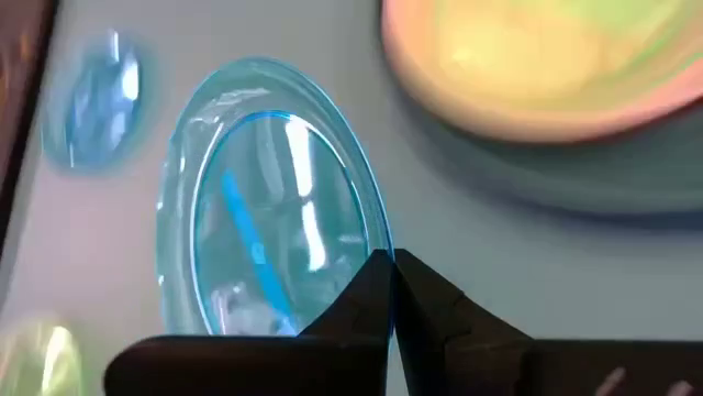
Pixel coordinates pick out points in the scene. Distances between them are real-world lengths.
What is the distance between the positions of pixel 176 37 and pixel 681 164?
39.1 centimetres

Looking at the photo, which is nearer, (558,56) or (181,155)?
(558,56)

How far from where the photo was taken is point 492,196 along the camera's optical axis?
20.4 centimetres

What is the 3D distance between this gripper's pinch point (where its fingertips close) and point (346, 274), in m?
0.126

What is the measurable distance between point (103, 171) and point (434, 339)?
38.5 cm

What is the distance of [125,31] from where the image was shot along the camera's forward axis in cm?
36.9

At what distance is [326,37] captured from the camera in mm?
267

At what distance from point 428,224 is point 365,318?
158 millimetres

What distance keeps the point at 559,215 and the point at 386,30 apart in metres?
0.146

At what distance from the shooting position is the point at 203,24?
0.323 meters

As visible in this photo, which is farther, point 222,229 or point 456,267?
point 222,229

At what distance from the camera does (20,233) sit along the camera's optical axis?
1.251 ft

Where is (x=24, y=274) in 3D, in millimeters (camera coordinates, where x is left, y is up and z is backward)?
(343, -75, -366)

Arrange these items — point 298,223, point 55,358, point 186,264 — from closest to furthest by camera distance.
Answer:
1. point 298,223
2. point 186,264
3. point 55,358

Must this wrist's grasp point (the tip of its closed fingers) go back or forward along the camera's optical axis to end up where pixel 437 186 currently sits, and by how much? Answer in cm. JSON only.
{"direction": "forward", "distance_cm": 10.8}

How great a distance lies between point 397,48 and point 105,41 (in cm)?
35.2

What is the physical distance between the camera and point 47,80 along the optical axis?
1.352 ft

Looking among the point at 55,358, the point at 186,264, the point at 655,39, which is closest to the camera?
the point at 655,39

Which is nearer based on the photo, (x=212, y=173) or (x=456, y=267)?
(x=456, y=267)

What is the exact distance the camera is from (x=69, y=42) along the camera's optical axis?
407mm

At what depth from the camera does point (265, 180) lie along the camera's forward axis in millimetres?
268

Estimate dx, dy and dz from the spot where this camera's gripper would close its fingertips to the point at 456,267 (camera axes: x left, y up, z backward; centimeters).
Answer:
(-4.9, -1.9, -9.6)

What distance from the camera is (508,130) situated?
170mm

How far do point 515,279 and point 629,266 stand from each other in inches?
2.08

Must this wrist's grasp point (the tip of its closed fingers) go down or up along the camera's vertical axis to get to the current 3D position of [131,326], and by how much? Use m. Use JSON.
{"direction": "down", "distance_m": 0.085}

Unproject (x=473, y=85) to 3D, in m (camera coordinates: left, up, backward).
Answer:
(-0.062, 0.060, -0.183)

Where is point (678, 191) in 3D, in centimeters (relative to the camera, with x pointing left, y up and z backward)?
(-15.6, 0.5, -16.9)
